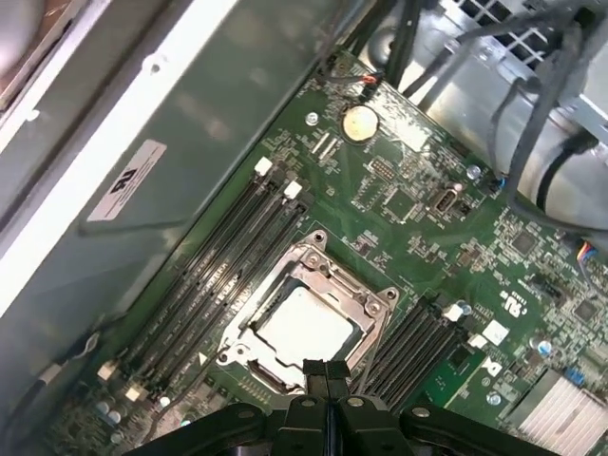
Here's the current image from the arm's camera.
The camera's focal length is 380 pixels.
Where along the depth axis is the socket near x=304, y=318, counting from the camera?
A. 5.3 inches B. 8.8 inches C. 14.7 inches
B
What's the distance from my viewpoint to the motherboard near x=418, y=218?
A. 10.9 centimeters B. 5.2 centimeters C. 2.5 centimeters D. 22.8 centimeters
D
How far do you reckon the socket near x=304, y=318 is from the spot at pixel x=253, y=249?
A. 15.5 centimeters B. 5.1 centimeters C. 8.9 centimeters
B
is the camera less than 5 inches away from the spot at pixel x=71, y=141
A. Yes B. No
A
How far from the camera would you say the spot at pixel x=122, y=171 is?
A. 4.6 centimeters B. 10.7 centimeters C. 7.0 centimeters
B
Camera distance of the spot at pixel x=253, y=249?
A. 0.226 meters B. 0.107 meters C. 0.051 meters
A
